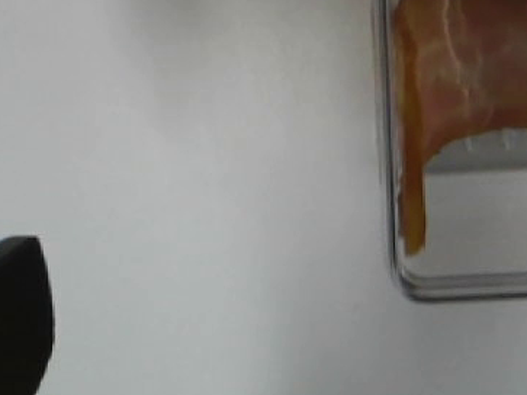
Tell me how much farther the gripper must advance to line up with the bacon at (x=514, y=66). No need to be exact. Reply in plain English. The approach-axis offset between the TCP and the bacon at (x=514, y=66) is 9 centimeters.
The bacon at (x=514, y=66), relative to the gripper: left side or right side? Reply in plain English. To grasp the bacon at (x=514, y=66), the jaws have to slide right.
